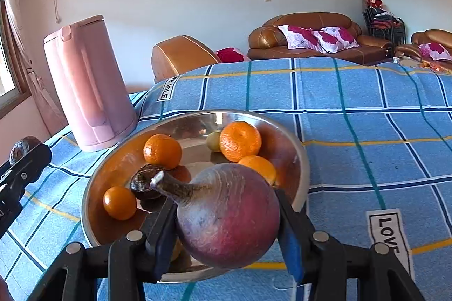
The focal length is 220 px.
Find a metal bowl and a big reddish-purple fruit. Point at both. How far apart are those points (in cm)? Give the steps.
Metal bowl: at (297, 153), depth: about 19.4 cm
Big reddish-purple fruit: at (228, 219), depth: about 7.9 cm
Difference in the image plane: about 6.8 cm
Depth difference = 19.4 - 7.9 = 11.5 cm
Straight-line distance = sqrt(difference in the image plane^2 + depth difference^2) = sqrt(6.8^2 + 11.5^2) = 13.4 cm
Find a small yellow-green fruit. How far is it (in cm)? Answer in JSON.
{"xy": [213, 140], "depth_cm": 26.8}
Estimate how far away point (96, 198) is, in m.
0.196
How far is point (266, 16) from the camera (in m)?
2.472
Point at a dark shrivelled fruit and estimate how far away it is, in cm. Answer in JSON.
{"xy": [144, 181], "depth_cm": 21.0}
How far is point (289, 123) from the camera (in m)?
0.302
